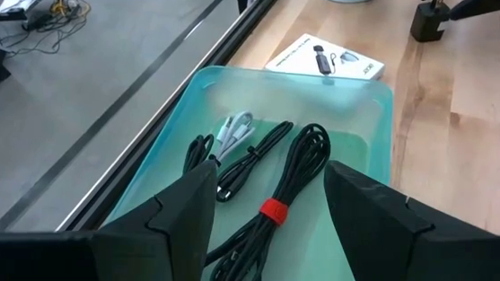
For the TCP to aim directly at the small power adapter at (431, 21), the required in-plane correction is 22.1 cm right and 5.2 cm up.
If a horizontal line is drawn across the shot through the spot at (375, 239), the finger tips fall above it.
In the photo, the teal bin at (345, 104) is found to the right of the gripper.
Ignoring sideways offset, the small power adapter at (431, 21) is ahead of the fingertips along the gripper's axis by 28.5 cm.
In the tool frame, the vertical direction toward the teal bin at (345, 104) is down.
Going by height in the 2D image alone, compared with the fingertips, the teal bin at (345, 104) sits higher.
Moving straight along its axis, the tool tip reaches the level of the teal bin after 18.2 cm.
